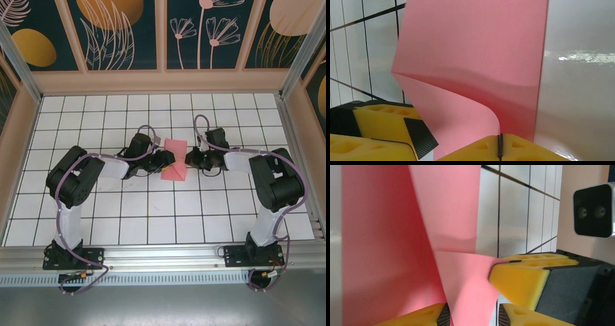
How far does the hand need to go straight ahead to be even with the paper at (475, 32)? 5.3 centimeters
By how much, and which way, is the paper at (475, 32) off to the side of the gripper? 1.4 centimeters left
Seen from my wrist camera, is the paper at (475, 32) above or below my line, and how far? 3.8 centimeters up
